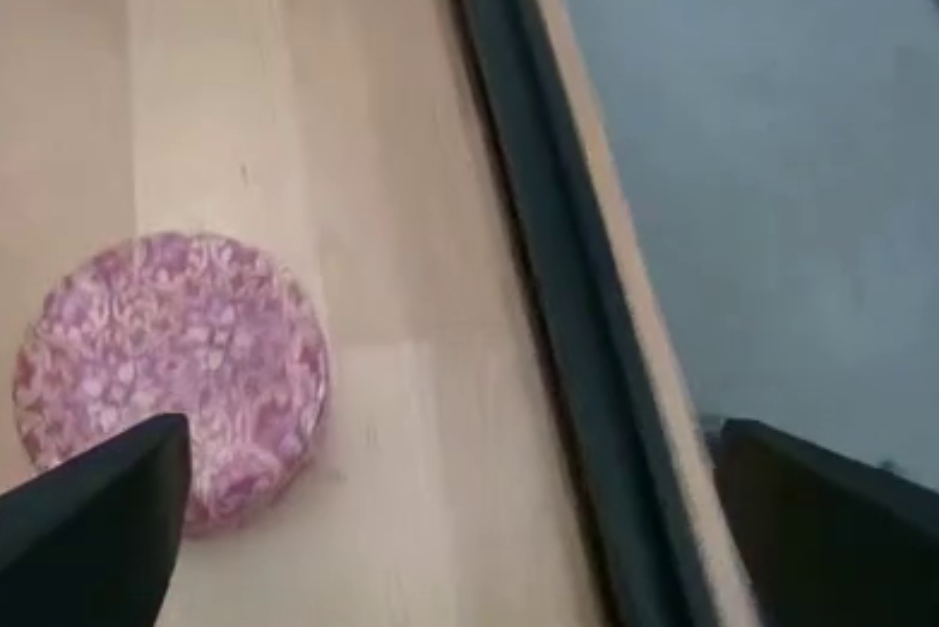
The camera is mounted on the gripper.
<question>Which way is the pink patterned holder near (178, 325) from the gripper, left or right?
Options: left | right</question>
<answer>left</answer>
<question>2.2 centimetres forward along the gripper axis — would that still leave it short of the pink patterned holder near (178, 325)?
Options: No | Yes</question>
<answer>Yes</answer>
